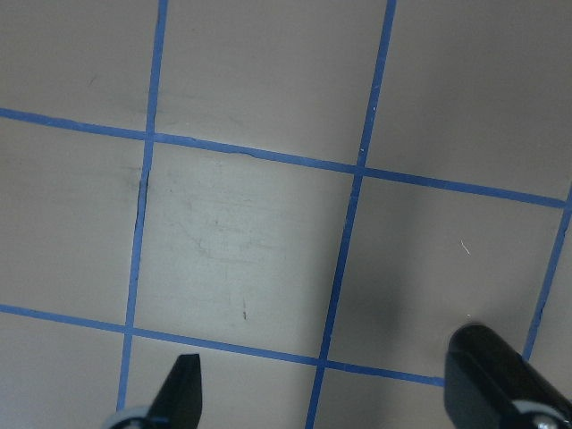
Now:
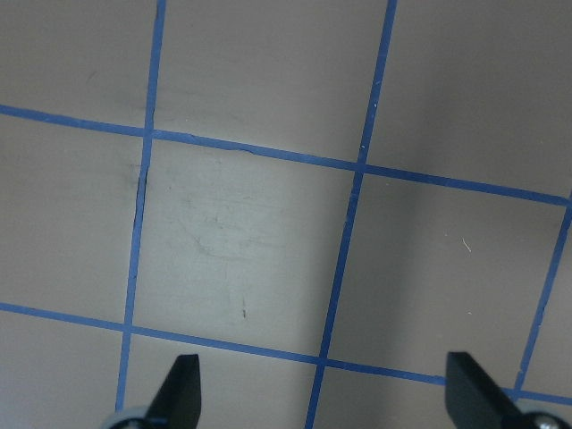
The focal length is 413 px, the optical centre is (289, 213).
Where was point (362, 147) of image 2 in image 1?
[361, 150]
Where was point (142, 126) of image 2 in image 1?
[143, 130]
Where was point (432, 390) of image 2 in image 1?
[431, 391]
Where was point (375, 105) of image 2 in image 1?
[374, 109]
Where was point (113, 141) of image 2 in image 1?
[114, 144]
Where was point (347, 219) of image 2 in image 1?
[346, 221]
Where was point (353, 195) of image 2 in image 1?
[352, 197]
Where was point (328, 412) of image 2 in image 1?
[328, 413]
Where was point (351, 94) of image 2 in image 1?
[351, 97]
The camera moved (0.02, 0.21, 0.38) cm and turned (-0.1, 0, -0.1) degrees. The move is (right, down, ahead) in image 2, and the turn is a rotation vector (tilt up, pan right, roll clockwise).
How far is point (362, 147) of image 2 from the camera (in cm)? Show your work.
Same point in image 1: (361, 150)
Lens distortion: small
With the camera's turn undone = (361, 150) rotated by (0.1, 0, 0.1) degrees = (361, 149)
Shift in y = 149 - 147 = 2 px, too small to triangulate
Estimated depth ≈ 45.9 cm
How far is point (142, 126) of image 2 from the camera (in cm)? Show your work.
Same point in image 1: (143, 130)
Lens distortion: small
With the camera's turn undone = (143, 130) rotated by (0.1, 0, 0.1) degrees = (143, 129)
Shift in y = 129 - 126 = 3 px, too small to triangulate
Estimated depth ≈ 46.2 cm
